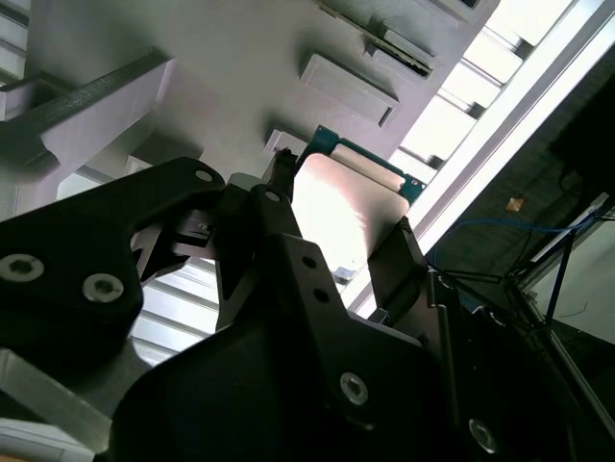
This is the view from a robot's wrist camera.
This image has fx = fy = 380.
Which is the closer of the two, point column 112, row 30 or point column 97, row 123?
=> point column 97, row 123
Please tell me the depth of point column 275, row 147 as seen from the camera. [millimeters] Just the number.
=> 231
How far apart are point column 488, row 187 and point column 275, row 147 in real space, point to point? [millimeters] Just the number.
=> 1109
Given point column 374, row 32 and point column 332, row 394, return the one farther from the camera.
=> point column 374, row 32
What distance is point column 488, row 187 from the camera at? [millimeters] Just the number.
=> 1171
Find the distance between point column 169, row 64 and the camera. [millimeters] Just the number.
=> 213
